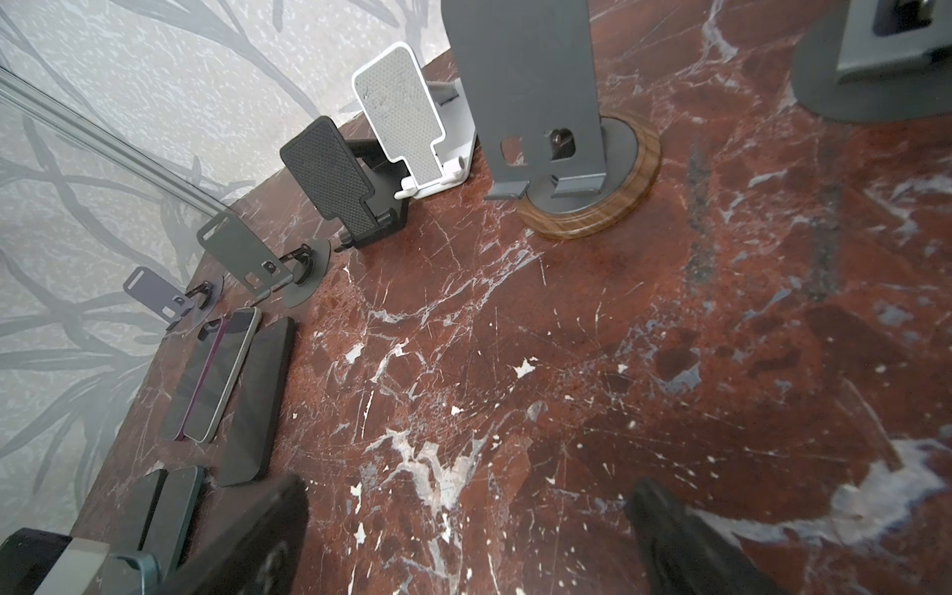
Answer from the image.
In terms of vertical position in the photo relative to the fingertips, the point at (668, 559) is further down.
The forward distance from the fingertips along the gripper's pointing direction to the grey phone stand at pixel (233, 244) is 25.5 centimeters.
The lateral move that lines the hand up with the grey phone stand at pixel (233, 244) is 22.0 centimeters to the left.
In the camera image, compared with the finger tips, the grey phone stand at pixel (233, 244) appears higher.
